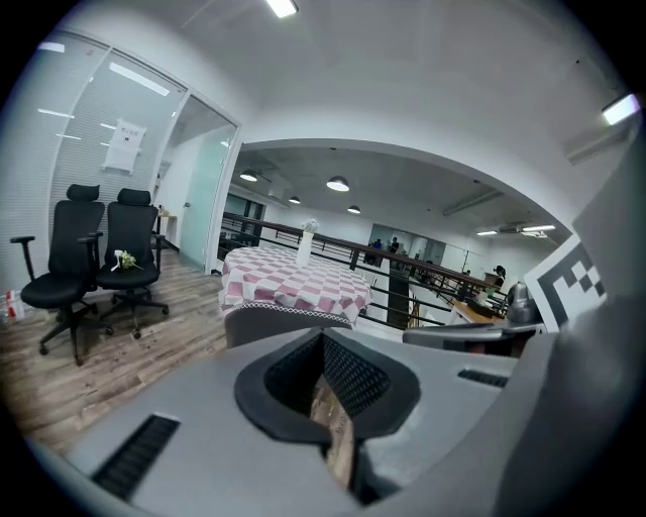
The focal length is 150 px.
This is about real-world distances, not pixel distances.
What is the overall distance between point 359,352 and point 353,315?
721mm

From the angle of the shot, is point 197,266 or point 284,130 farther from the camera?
point 197,266

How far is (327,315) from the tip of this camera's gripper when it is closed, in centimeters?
26.9

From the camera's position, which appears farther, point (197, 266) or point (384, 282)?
point (384, 282)

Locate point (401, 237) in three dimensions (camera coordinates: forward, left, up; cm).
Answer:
(638.5, -355.5, 81.1)

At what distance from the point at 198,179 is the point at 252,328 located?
114.37 inches

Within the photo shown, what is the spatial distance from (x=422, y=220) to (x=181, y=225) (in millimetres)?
7614

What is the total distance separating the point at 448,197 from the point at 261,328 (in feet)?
20.62

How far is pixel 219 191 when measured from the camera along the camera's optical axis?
1.88 m

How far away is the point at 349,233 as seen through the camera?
6.68 meters

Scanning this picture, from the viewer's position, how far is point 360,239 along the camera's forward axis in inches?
262.05

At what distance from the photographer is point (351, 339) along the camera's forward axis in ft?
0.29

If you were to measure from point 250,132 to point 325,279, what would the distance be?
8.405 feet

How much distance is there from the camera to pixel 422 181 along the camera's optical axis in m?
3.92

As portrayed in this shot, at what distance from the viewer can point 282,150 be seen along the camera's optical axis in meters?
4.11

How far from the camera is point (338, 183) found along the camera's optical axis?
10.362 ft

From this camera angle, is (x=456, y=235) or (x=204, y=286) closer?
(x=204, y=286)

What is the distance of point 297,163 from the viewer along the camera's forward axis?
474.9 centimetres

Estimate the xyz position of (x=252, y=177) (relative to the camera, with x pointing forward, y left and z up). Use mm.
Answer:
(4023, 2064, 2346)

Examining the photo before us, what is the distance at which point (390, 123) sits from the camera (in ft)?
4.35

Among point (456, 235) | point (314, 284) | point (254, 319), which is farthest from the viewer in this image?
point (456, 235)

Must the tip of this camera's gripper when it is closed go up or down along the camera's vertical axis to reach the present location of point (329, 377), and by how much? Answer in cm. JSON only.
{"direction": "down", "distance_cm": 3.3}

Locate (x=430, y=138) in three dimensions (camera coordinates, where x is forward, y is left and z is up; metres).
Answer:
(1.211, -1.184, 1.282)

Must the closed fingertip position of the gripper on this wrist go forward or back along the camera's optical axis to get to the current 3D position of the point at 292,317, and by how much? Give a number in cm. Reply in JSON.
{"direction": "forward", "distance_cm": 23.3}

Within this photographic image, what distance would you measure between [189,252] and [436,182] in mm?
6297

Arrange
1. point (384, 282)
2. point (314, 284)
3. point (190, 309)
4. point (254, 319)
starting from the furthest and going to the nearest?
point (384, 282) → point (190, 309) → point (314, 284) → point (254, 319)

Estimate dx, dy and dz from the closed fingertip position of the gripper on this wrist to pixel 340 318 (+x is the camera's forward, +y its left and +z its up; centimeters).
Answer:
(26.2, -3.9, -10.8)
